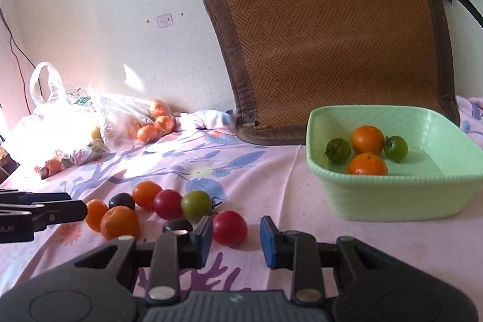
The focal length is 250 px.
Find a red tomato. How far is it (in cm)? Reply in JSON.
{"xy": [230, 228], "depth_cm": 17.7}
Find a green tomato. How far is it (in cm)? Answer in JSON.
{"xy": [196, 204], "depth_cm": 20.8}
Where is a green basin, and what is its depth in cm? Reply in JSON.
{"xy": [404, 196], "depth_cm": 14.3}
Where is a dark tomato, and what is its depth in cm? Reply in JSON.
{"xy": [121, 200], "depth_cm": 23.0}
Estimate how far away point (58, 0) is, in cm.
40.3
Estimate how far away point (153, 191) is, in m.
0.236
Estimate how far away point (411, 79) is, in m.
0.291
